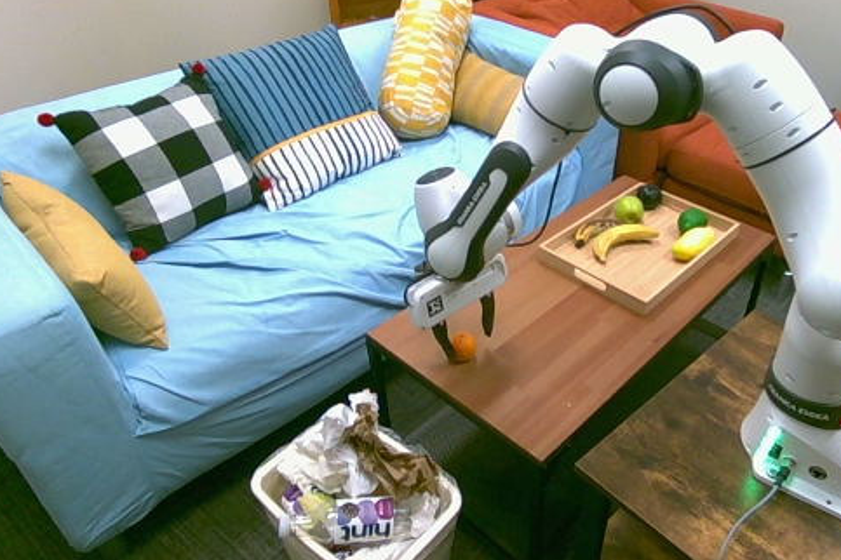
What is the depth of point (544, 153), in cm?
92.9
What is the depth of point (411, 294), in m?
1.158
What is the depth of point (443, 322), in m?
1.211
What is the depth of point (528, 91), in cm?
92.0
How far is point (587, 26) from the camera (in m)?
0.864
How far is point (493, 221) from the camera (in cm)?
97.4
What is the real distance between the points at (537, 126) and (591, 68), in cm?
10.6
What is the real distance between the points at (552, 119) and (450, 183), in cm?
25.0
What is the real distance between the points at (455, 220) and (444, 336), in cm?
30.1
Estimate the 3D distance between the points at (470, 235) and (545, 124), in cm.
19.6
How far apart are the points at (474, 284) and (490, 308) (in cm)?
7.6
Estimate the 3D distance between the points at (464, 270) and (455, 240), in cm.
4.8
